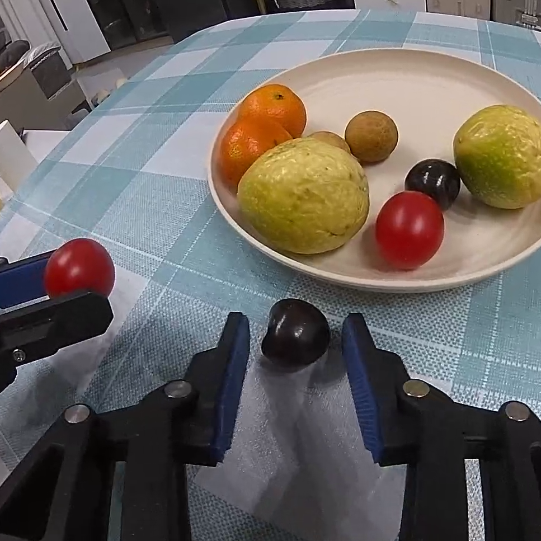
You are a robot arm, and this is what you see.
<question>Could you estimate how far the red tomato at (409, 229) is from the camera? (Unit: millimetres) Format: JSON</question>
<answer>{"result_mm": 127}</answer>
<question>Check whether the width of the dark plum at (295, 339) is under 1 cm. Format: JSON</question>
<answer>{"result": false}</answer>
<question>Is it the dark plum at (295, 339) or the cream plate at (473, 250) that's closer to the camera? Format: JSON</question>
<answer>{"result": "dark plum"}</answer>
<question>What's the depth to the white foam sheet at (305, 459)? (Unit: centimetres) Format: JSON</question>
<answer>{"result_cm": 10.9}</answer>
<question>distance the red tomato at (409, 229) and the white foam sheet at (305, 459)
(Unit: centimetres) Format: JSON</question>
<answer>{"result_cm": 9.6}</answer>
